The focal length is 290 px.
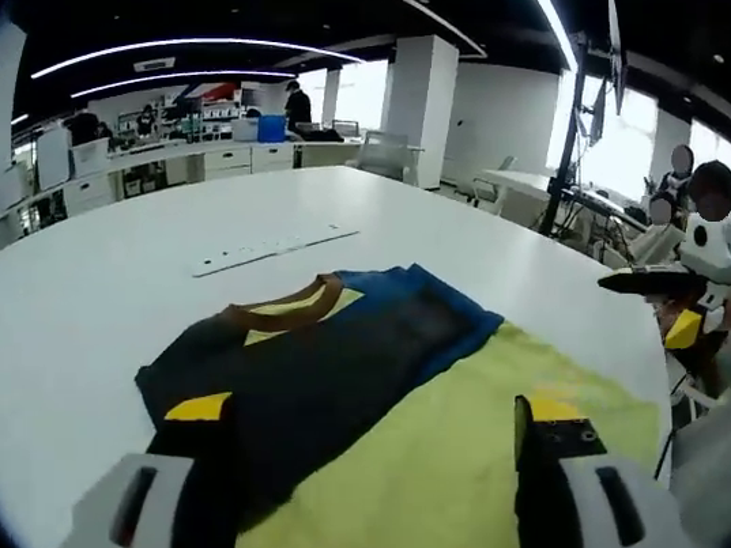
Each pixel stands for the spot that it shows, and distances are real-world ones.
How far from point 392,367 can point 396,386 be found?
1.9cm

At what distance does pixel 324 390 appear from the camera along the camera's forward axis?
0.20 meters

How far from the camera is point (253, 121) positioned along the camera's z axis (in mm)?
2260

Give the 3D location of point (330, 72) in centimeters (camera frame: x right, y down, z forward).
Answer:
(-88.1, -485.3, 566.1)

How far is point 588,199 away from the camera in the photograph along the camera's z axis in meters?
0.61

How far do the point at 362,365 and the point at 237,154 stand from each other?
87.47 inches

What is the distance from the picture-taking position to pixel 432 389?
21.7cm

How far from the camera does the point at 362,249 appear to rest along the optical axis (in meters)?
0.44

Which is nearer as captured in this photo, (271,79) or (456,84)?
(456,84)

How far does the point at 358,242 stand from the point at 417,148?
333.9cm

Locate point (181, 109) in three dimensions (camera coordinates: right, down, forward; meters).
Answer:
(-3.478, -3.108, 3.929)

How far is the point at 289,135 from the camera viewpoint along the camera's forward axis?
2357mm

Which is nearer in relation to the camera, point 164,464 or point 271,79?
point 164,464

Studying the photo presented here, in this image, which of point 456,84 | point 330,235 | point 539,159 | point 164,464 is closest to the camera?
point 164,464

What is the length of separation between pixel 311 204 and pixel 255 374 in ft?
1.55

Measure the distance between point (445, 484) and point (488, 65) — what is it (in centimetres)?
568.0

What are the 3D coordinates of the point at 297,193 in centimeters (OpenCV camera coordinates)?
(-17.3, -20.3, 69.6)

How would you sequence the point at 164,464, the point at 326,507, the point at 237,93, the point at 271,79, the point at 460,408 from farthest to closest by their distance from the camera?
the point at 271,79 → the point at 237,93 → the point at 460,408 → the point at 326,507 → the point at 164,464

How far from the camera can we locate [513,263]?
1.531 feet

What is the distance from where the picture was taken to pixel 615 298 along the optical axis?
1.295 ft

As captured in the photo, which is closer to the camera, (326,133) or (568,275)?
(568,275)

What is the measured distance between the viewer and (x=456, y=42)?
3.35 meters

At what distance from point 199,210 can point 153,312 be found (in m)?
0.37
